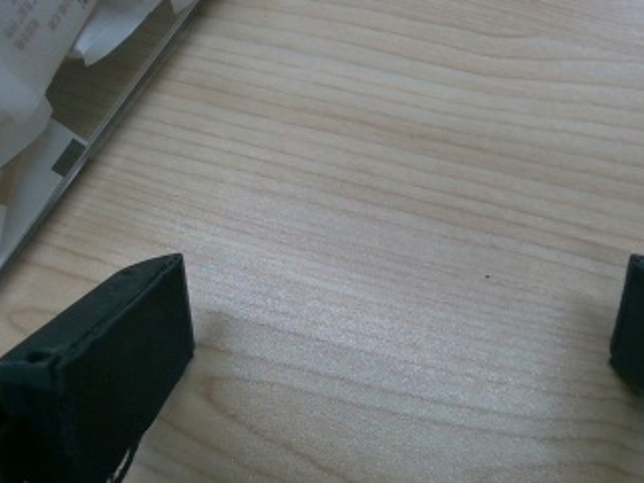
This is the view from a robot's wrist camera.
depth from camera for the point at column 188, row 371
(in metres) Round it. 0.09 m from the camera.
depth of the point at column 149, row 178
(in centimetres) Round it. Roughly 12 cm.
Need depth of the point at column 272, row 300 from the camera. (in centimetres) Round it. Somewhere near 10 cm.
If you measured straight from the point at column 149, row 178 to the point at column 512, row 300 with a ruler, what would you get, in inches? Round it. That's roughly 4 in.
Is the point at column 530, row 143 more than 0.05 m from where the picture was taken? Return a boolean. True
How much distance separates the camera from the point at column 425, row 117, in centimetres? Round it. I'd say 12 cm.
